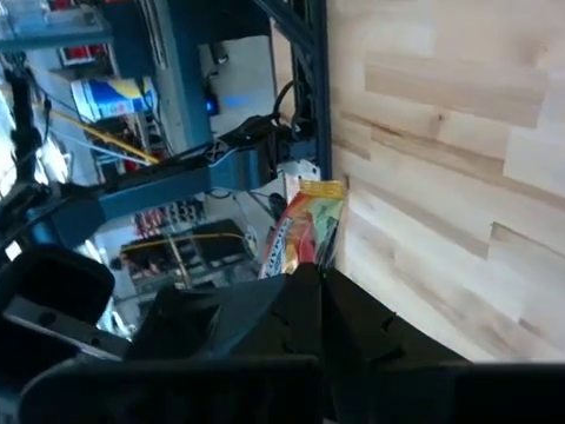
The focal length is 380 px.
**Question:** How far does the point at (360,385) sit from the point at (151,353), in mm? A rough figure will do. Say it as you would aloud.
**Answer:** One hundred two millimetres.

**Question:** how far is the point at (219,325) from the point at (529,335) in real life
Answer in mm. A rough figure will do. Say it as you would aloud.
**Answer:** Three hundred seventeen millimetres.

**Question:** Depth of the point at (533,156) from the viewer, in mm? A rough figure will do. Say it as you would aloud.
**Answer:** Two hundred eighty-two millimetres.

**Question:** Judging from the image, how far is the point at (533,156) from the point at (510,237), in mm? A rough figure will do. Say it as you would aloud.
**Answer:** Seventy-five millimetres.

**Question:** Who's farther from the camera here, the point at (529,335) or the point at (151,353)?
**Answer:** The point at (529,335).

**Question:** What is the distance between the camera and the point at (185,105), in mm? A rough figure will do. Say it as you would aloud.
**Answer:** Eight hundred eighteen millimetres.

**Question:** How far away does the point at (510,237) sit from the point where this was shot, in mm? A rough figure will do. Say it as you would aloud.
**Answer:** Three hundred twenty-one millimetres.

